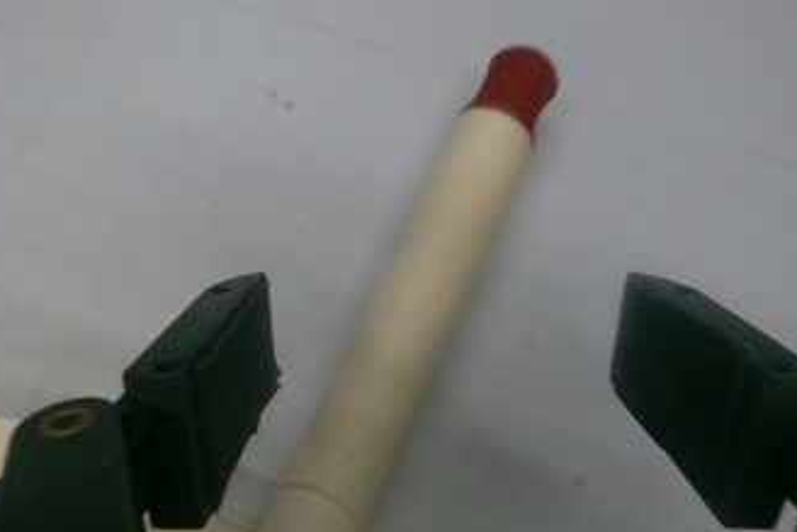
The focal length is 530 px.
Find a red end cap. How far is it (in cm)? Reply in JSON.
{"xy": [513, 76], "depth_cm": 15.5}
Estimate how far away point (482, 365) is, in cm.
13.8
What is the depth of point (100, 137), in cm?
15.2
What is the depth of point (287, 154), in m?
0.156
